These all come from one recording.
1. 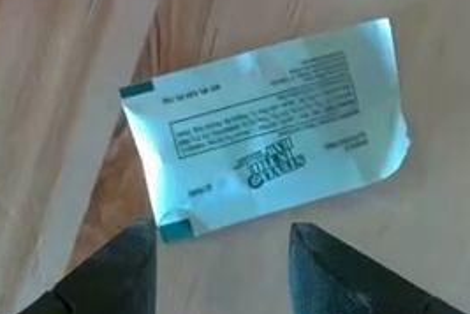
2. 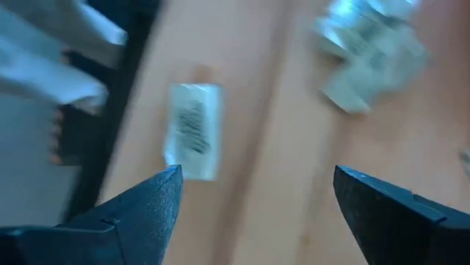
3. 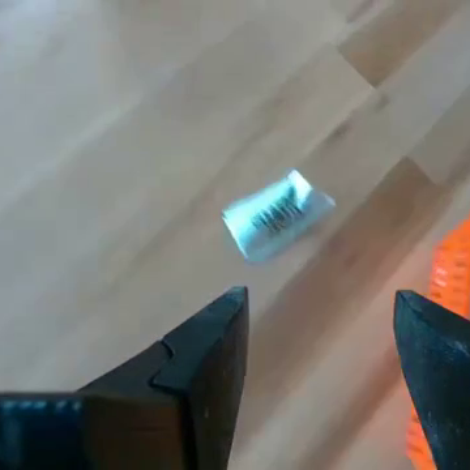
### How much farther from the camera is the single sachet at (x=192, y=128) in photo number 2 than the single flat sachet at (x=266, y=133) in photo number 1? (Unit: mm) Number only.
34

